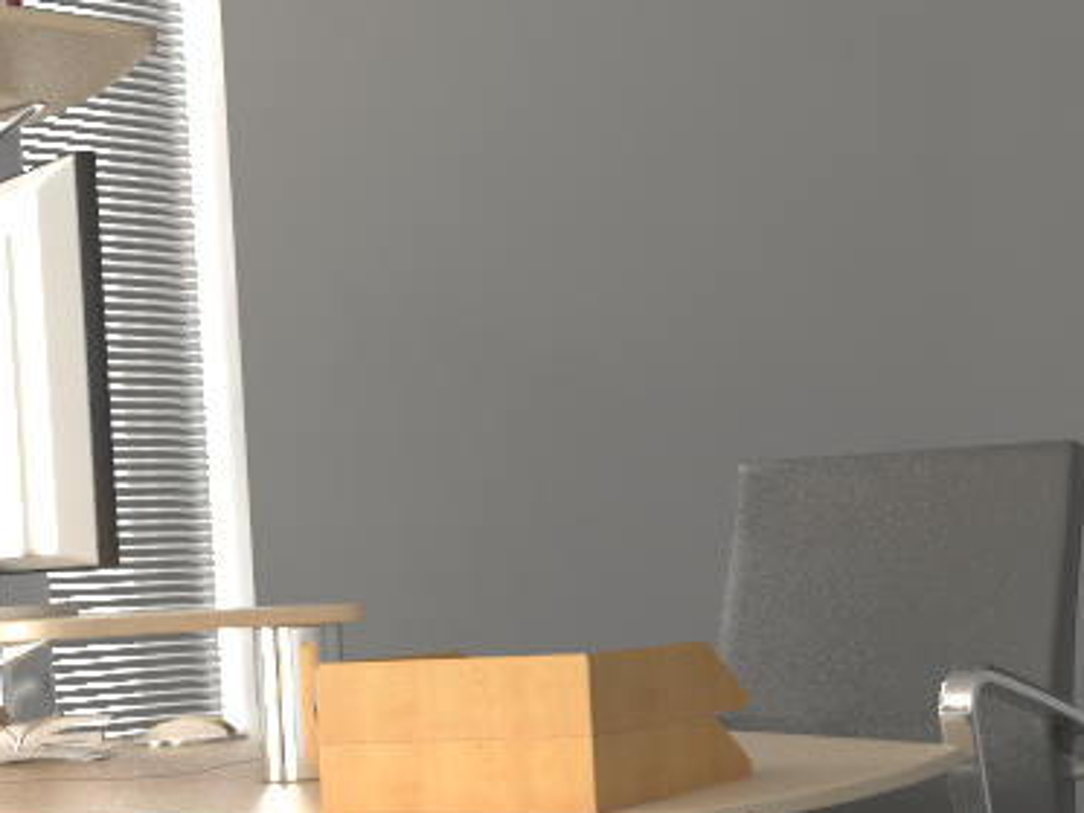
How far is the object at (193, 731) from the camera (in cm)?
305.6
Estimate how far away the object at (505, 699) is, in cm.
204.1
